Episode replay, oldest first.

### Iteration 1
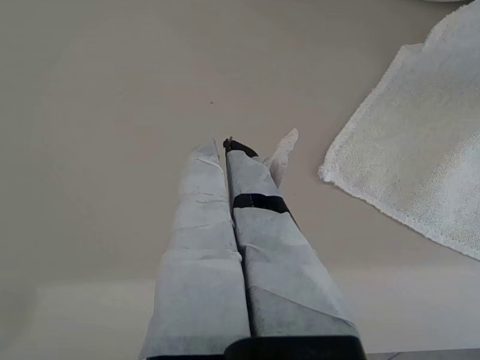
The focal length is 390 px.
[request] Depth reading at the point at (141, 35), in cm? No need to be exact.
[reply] Around 30 cm.
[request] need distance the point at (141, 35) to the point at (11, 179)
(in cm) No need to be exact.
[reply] Around 15 cm.
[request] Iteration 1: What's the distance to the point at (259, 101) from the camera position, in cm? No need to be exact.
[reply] Around 29 cm.
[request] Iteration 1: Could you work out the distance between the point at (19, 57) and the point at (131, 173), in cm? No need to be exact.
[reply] Around 14 cm.

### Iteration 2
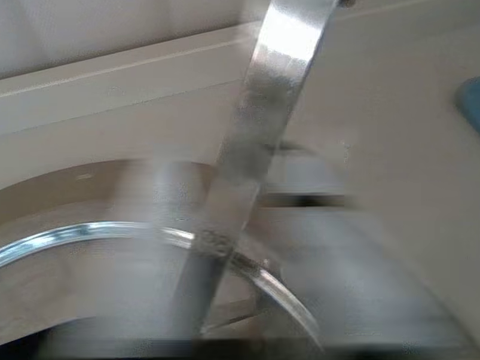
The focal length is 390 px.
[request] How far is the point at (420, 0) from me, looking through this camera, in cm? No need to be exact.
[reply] Around 26 cm.
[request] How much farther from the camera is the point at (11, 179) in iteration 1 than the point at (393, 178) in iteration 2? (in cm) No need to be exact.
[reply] 5 cm.
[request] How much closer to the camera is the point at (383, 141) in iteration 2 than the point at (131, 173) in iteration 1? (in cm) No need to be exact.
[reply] 4 cm.

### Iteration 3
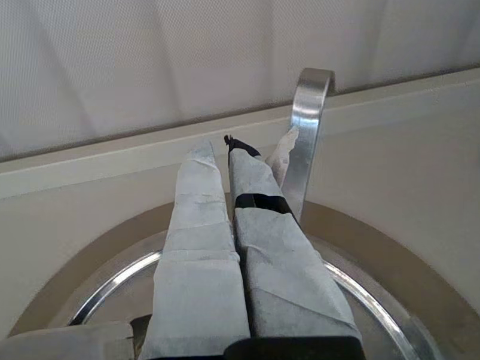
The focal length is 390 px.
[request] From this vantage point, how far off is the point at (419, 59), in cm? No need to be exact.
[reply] Around 34 cm.

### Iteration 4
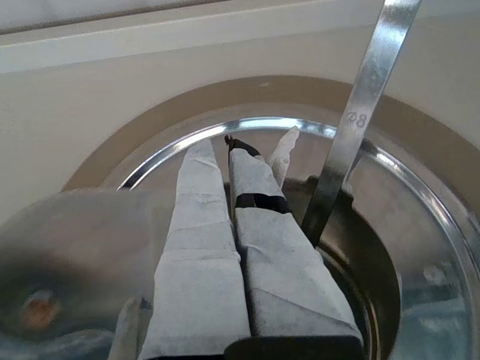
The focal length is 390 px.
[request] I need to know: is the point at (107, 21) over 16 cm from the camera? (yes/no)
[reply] Yes.
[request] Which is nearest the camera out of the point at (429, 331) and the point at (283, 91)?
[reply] The point at (429, 331).
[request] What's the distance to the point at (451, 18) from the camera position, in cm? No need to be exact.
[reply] Around 32 cm.
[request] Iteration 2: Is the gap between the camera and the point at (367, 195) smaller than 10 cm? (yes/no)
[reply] No.
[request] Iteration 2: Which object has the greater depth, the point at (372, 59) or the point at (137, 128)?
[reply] The point at (372, 59).
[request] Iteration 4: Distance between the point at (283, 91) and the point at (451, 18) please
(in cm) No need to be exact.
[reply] Around 15 cm.
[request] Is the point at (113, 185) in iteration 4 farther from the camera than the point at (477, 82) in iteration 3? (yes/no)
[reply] No.
